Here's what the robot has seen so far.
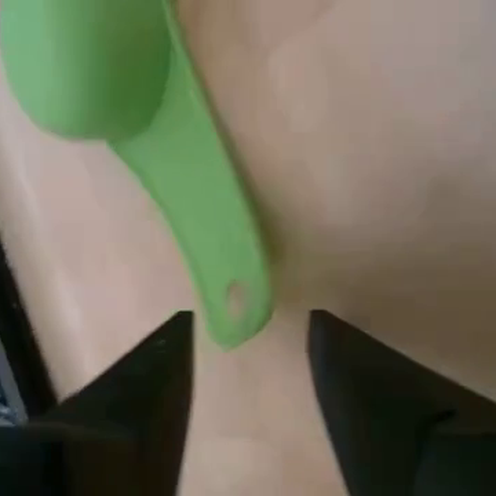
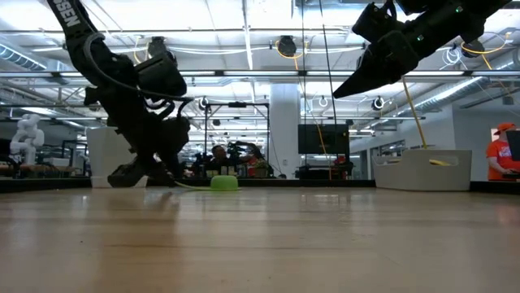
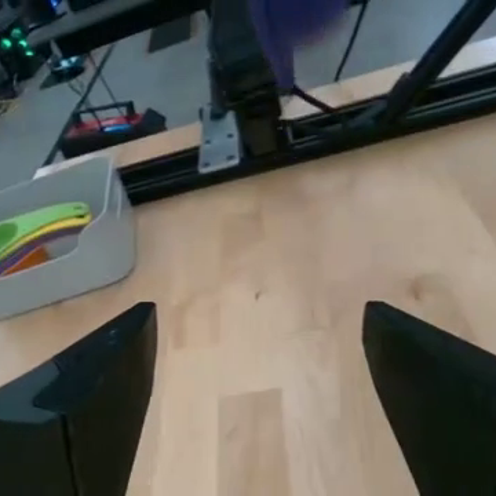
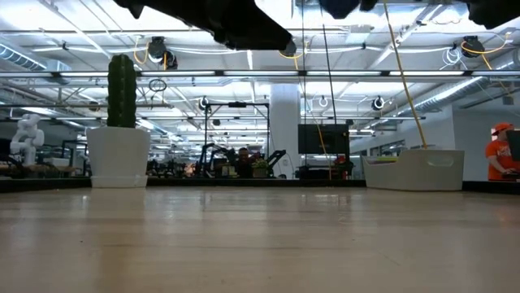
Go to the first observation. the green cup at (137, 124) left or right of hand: left
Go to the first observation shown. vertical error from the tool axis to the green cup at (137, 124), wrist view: up: 5 centimeters
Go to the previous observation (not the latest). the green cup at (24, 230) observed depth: 47 centimeters
